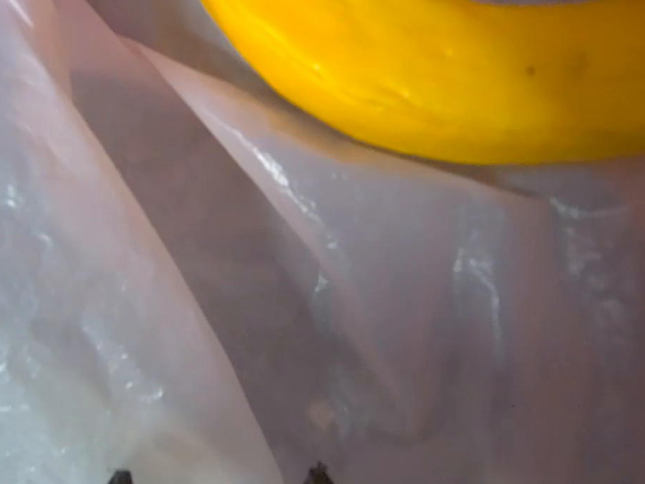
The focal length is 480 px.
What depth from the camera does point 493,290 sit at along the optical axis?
0.130 meters

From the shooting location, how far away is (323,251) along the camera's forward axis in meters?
0.123

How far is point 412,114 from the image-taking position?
107 mm

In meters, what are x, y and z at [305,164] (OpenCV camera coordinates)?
(-0.005, -0.018, 0.118)

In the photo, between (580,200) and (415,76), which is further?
(580,200)

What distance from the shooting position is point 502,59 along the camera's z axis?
0.353 feet

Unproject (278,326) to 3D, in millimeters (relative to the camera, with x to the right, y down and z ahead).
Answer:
(-12, 20, 125)

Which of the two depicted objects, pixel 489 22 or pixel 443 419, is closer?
pixel 489 22

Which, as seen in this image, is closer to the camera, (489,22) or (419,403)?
(489,22)

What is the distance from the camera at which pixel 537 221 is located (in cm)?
12.8

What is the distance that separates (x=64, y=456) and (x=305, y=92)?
0.109 metres

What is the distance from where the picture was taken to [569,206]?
129 mm

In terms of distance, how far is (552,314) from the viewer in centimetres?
13.2

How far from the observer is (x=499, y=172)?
12.5cm

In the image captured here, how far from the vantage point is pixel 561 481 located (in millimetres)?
139

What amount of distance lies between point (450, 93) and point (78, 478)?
12.9 centimetres

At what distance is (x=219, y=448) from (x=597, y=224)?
0.106m

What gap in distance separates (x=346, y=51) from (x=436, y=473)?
0.332 feet

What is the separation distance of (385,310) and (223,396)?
1.84 inches

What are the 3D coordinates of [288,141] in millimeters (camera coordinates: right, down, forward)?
(-9, -23, 116)
